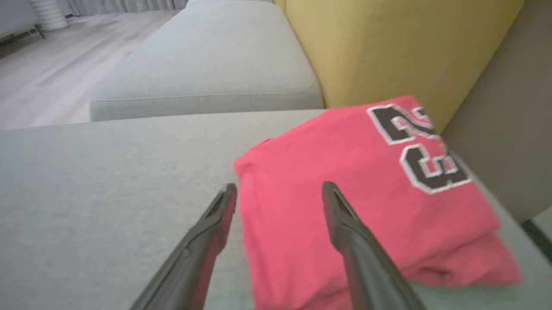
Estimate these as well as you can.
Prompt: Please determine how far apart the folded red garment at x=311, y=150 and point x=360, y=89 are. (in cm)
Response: 32.6 cm

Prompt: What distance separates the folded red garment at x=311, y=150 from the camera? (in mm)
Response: That's 188 mm.

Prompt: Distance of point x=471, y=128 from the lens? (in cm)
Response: The depth is 47.0 cm.

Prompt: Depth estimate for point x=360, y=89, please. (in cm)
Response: That's 43.7 cm.

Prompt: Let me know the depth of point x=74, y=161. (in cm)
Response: The camera is 24.5 cm from point x=74, y=161.

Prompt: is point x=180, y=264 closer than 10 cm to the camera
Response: Yes.

